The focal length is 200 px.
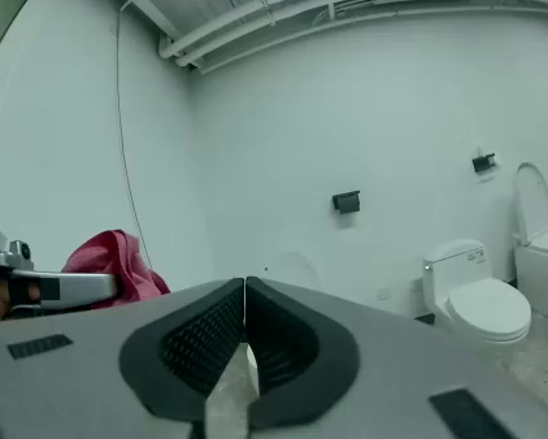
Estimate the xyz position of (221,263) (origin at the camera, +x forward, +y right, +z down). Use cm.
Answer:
(159.2, -42.8, 36.8)

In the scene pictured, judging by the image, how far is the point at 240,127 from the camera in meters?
1.47

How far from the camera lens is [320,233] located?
138.3 cm

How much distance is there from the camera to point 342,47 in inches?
47.55

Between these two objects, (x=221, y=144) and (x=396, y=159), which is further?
(x=221, y=144)

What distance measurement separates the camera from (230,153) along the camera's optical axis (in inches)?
59.21

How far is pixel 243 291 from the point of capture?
10.6 cm

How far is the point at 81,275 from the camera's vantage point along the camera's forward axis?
0.12 m

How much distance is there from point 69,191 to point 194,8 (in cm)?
178.6

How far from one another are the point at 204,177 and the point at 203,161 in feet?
0.47

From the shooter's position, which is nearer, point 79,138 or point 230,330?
point 230,330

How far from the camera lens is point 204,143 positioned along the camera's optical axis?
1558 millimetres

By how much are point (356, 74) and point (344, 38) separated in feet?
1.29

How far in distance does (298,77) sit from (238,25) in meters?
0.67

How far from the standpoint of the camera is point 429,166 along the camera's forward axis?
3.805 feet

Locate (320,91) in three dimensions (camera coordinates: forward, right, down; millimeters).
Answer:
(1292, 376, -955)

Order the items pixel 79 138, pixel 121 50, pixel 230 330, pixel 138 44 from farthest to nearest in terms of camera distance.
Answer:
pixel 138 44 → pixel 121 50 → pixel 79 138 → pixel 230 330

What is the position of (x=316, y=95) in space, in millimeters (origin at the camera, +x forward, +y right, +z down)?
(1303, 344, -925)

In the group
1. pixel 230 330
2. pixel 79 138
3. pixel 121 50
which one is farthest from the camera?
pixel 121 50

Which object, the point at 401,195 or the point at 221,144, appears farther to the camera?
the point at 221,144

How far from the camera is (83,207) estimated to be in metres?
0.63

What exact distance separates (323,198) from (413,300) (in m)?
0.98

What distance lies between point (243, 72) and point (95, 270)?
1.86 metres
